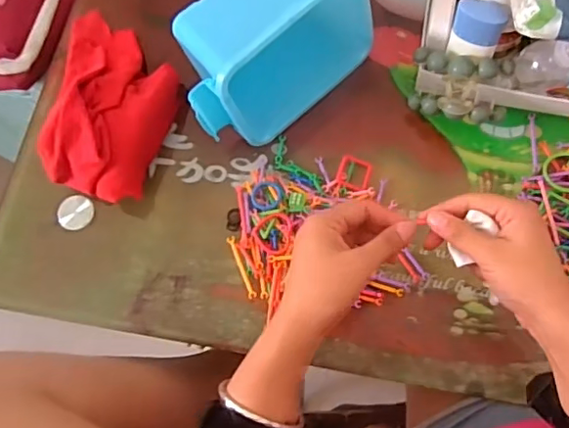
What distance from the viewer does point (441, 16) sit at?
503mm

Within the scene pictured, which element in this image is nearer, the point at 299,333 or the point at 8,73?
the point at 299,333

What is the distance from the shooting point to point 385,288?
20.42 inches

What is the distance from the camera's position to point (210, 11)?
0.51 m

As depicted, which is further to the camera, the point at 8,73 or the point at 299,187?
the point at 8,73

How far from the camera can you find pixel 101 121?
551 millimetres

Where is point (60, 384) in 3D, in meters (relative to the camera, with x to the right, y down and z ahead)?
(-0.164, 0.128, 0.457)

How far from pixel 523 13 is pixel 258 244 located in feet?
1.03

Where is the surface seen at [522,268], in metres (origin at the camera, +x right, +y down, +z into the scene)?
(0.170, 0.039, 0.371)

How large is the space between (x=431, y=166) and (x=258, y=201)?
0.593 ft

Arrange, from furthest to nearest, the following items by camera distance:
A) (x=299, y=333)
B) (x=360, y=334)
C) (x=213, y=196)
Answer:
(x=213, y=196)
(x=360, y=334)
(x=299, y=333)

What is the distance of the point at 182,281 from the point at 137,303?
45 mm

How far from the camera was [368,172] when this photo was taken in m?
0.56

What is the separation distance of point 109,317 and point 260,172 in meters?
0.20

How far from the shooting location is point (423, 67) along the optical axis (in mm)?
522

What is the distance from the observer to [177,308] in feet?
1.82

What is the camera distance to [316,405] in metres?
1.15

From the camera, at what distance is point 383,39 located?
1.939 feet

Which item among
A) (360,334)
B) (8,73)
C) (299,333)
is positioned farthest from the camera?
(8,73)

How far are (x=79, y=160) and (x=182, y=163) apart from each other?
0.10m

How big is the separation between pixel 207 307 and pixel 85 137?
0.625 feet

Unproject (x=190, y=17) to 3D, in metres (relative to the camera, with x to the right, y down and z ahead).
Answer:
(-0.079, -0.174, 0.509)
